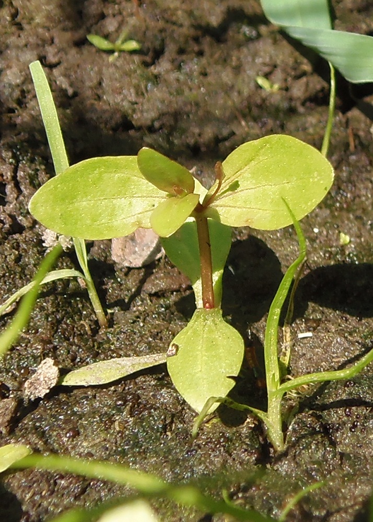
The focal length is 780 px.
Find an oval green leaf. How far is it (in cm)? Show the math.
Position in the image: (97, 199)
Edge pixels: (29, 207), (161, 192)
Apparent size = √((161 - 29)² + (207 - 192)²) = 133 px
Actual size ≈ 1.6 cm
Distance from the camera = focal length × actual size / apparent size = 780 × 1.6 / 133 = 9.4 cm
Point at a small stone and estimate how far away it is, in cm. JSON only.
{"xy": [136, 248], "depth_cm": 11.2}
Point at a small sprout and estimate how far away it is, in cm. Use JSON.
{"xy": [115, 46], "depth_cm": 12.6}
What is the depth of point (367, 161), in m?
0.123
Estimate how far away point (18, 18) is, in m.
0.126
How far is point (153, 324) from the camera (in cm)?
10.8
